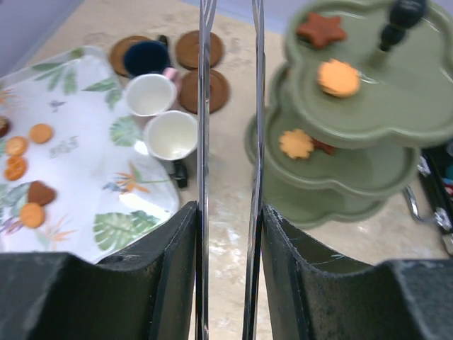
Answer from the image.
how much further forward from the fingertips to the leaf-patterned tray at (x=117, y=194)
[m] 0.206 m.
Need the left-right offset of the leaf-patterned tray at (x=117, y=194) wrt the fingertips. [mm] Left 203 mm.
